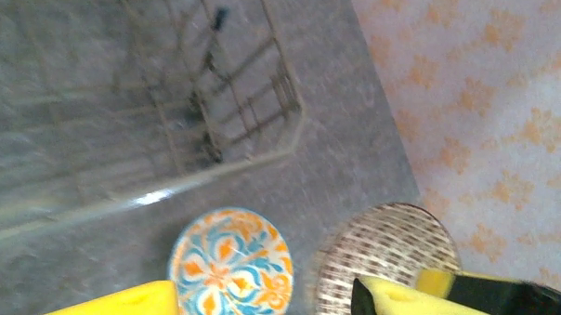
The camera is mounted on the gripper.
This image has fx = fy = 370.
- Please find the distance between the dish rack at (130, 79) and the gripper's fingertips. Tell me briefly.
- About 335 millimetres from the dish rack at (130, 79).
